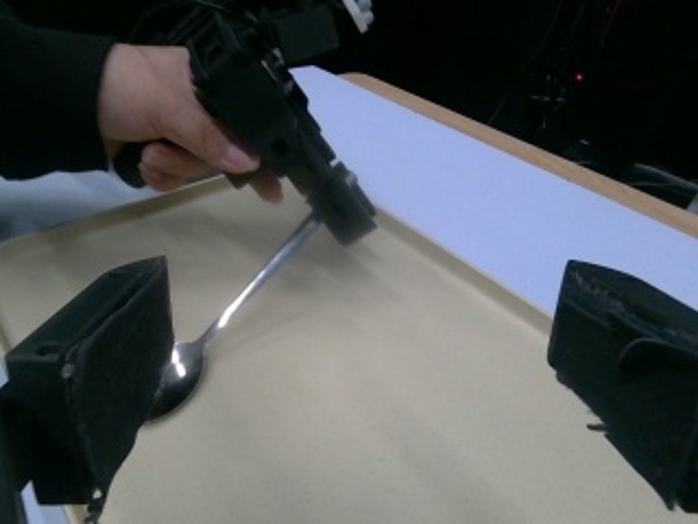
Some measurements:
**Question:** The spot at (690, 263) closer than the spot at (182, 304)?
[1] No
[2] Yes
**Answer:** 1

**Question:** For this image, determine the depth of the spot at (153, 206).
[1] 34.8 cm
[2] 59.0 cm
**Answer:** 1

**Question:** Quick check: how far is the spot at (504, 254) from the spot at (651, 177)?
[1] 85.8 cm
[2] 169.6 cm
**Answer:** 2

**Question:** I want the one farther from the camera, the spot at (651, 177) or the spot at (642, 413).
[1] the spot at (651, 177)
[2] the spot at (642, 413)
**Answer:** 1

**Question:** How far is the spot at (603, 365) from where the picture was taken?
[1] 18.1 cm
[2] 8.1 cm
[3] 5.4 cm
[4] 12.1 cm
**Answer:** 2

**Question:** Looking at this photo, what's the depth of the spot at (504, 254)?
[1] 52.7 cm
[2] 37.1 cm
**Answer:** 2

